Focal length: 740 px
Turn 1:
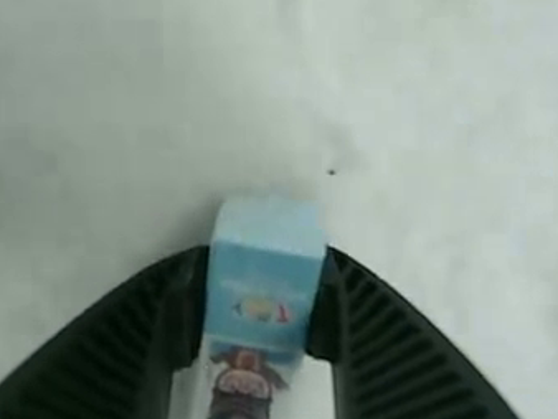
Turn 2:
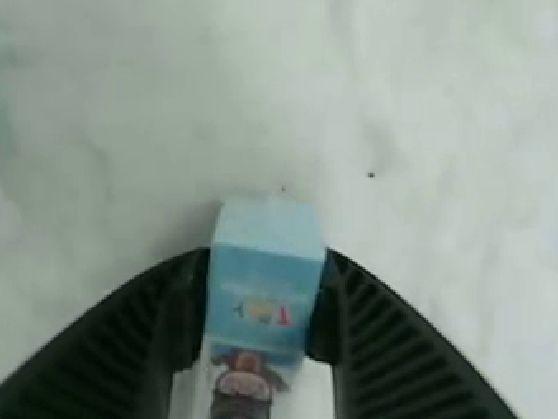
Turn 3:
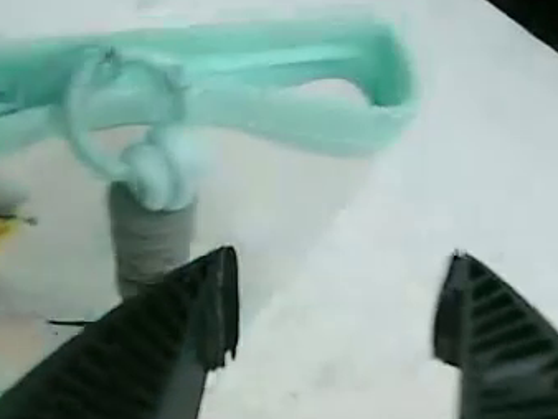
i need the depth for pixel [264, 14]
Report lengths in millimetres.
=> roughly 459 millimeters
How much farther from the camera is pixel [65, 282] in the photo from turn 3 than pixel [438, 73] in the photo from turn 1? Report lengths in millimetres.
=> 218 millimeters
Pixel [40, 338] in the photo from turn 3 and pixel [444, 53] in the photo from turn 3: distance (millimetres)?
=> roughly 300 millimeters
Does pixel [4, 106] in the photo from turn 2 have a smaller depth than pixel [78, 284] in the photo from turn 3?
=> yes
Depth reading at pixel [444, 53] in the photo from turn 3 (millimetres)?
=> roughly 472 millimeters
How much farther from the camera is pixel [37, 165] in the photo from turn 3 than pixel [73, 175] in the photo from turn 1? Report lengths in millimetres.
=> 236 millimeters
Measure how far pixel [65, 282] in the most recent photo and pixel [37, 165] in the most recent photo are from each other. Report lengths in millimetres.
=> roughly 64 millimeters
